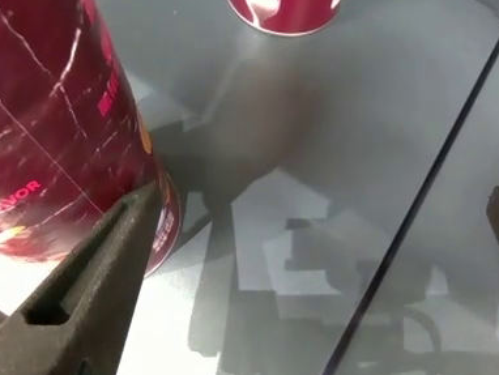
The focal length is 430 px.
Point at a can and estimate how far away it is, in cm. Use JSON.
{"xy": [286, 5], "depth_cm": 23.2}
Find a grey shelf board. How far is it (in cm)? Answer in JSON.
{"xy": [318, 113], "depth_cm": 24.1}
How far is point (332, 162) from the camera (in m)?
0.231
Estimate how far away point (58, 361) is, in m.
0.068
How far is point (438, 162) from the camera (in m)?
0.242
